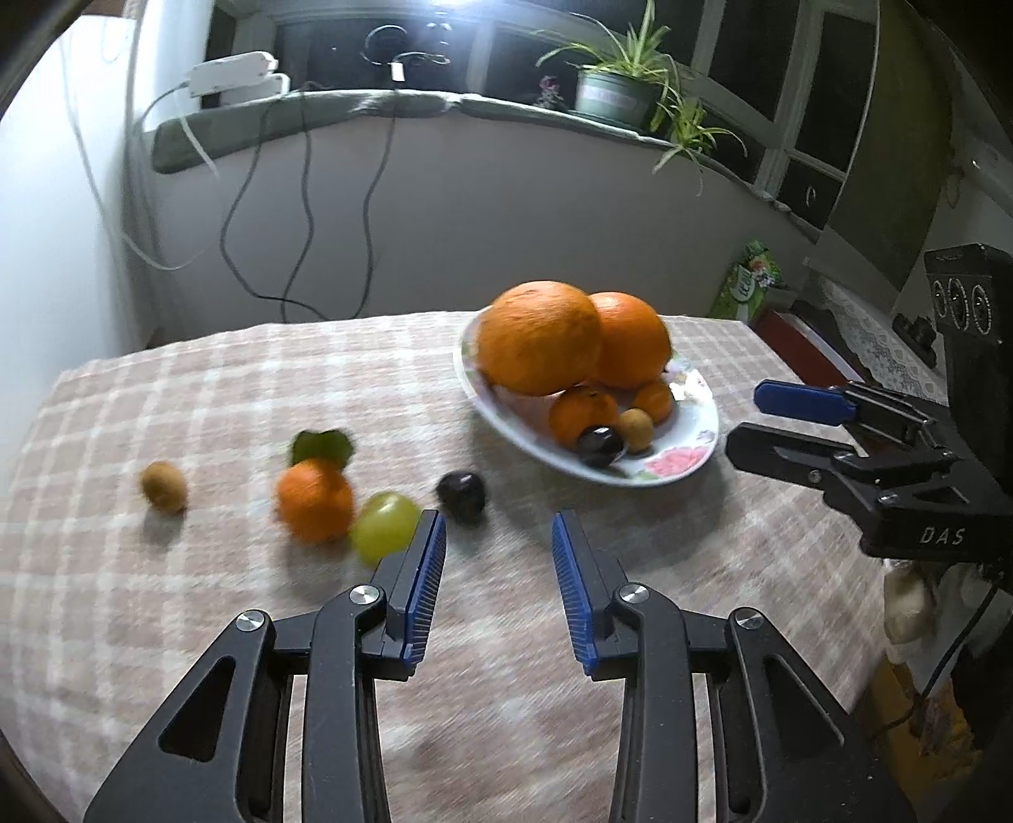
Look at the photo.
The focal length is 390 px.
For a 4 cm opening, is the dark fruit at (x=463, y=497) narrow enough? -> yep
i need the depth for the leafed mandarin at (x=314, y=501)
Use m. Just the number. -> 0.143
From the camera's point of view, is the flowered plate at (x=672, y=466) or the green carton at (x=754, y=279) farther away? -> green carton
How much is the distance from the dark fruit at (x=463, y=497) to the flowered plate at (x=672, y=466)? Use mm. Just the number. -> 113
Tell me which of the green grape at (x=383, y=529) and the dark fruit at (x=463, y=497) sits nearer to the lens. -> green grape
